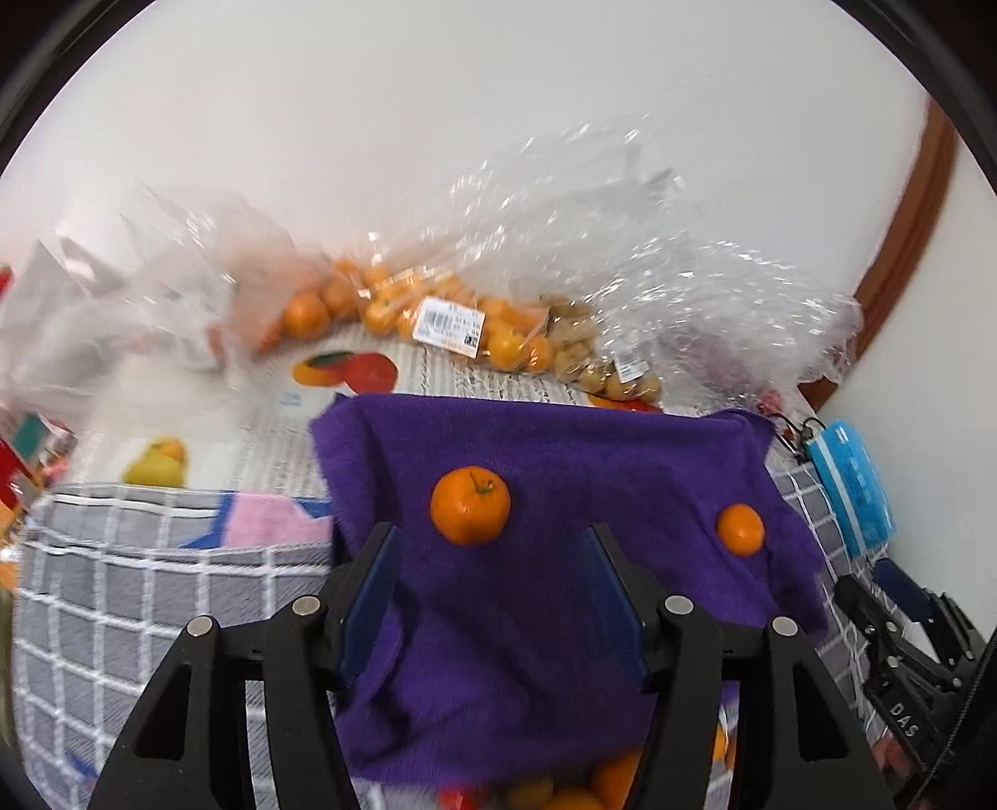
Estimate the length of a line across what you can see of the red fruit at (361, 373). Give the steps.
Real size ≈ 4.3 cm
Edge pixels: (341, 374), (397, 372)
Size in the image = sqrt((397 - 341)^2 + (374 - 372)^2) = 56 px
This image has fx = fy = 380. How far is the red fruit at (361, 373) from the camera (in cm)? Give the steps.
Distance = focal length * real size / size in the image = 380 * 4.3 / 56 = 29.2 cm
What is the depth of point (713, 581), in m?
0.223
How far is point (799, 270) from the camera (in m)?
0.206
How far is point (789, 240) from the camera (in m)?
0.334
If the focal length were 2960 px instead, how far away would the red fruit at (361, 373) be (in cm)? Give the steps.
Distance = focal length * real size / size in the image = 2960 * 4.3 / 56 = 227.3 cm
